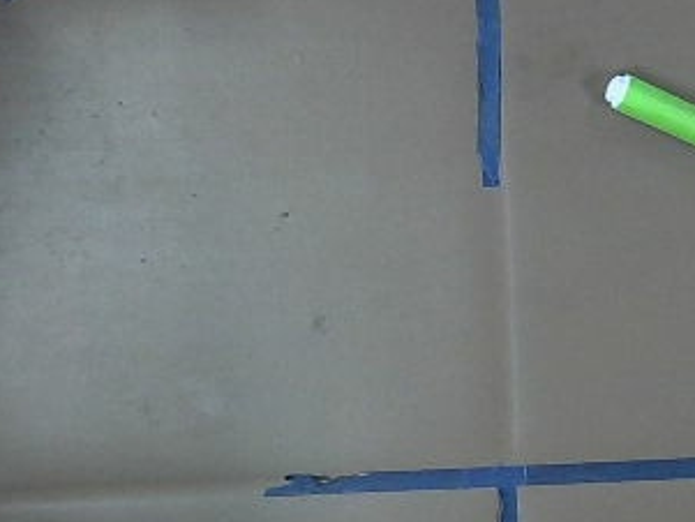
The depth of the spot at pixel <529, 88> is 0.450 metres.
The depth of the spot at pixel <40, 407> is 0.516 metres.
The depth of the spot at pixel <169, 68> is 0.465 metres.
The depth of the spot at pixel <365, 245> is 0.478 metres.
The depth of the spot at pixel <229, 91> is 0.465 metres.
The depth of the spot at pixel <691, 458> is 0.489 metres.
